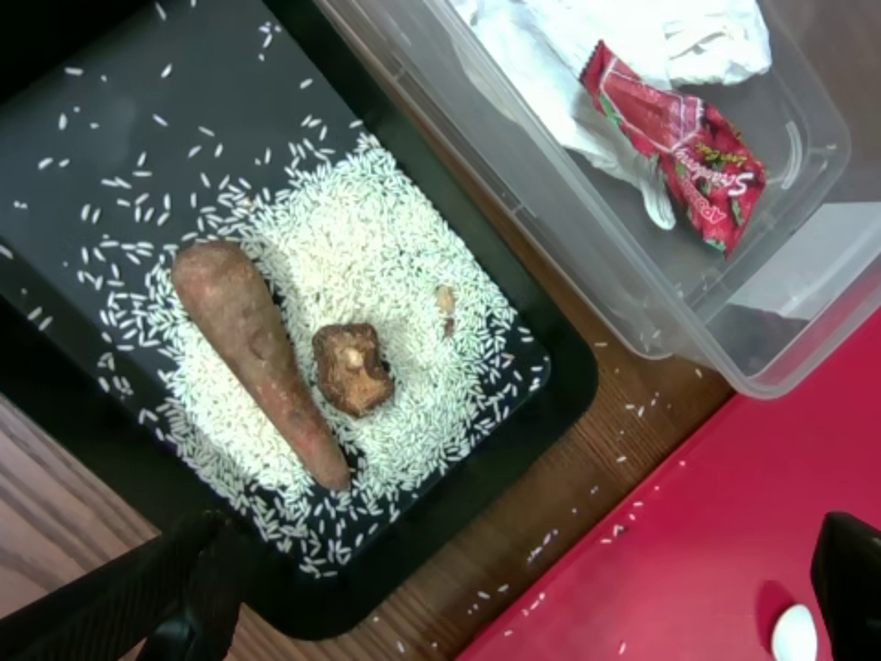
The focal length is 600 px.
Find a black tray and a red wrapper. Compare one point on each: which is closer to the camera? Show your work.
Black tray: pixel (11, 43), depth ≈ 22.1 cm
Red wrapper: pixel (678, 131), depth ≈ 29.8 cm
Comparison: 22.1 < 29.8
Closer: black tray
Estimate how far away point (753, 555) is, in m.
0.371
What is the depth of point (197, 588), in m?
0.083
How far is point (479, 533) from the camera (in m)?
0.321
